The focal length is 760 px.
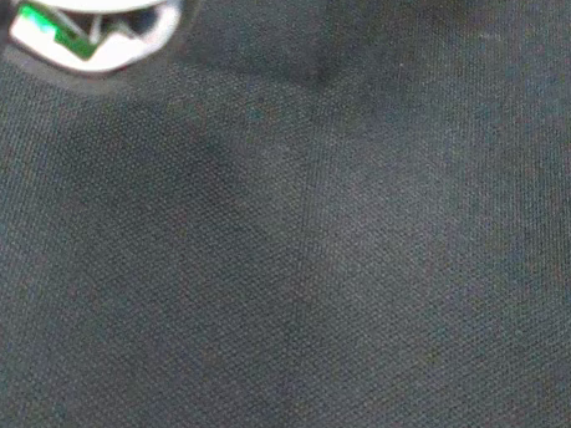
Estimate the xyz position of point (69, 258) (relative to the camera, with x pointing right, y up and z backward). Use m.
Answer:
(-0.035, -0.007, -0.122)

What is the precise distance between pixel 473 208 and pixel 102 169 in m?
0.067

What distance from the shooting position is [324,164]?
5.47 inches

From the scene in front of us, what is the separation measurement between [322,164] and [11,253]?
56mm

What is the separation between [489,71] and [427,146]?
2.3 centimetres

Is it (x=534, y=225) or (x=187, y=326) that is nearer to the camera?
(x=187, y=326)

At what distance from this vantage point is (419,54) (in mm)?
154

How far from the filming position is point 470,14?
161mm

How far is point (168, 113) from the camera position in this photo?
13.7 centimetres

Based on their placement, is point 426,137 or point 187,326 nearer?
point 187,326

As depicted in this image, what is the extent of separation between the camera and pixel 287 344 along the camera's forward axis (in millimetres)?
123

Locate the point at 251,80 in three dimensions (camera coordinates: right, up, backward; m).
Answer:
(-0.006, 0.025, -0.144)

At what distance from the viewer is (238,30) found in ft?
0.486

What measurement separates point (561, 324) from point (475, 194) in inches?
1.07

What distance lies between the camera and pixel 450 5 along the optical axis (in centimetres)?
16.1

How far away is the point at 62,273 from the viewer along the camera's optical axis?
12.1cm

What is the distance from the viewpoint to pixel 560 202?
5.71 inches

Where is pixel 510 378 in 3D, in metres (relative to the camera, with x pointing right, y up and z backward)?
(0.037, -0.028, -0.128)

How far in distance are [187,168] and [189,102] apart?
0.014 meters

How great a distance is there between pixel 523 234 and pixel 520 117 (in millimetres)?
25
